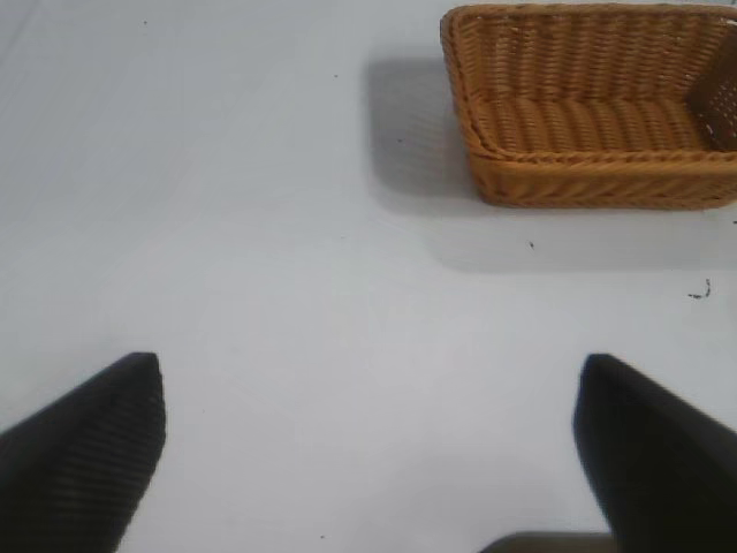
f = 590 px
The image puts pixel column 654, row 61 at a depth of 49cm.
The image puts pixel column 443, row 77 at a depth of 52cm.
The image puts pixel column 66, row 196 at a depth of 42cm.
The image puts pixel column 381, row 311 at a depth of 38cm.
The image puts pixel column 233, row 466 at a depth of 32cm.
